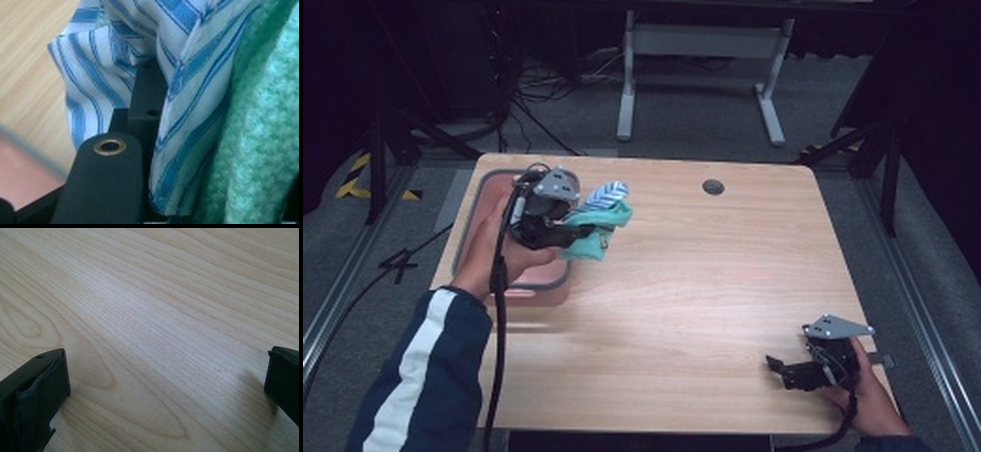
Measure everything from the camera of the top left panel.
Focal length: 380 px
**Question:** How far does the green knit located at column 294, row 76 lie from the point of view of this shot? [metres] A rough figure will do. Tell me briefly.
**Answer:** About 0.07 m from the camera.

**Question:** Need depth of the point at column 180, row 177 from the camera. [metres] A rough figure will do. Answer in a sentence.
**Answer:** It's 0.09 m away.

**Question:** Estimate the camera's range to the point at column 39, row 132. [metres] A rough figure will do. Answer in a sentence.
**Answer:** That's 0.33 m.

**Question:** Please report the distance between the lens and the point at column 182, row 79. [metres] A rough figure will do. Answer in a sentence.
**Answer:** It's about 0.08 m away.

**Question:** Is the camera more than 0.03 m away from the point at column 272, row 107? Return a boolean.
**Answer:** true

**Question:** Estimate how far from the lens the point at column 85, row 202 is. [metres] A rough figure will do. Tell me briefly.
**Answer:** Looks like 0.06 m.

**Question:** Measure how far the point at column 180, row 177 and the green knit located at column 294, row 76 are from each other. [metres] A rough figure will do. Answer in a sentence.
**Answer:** They're about 0.04 m apart.

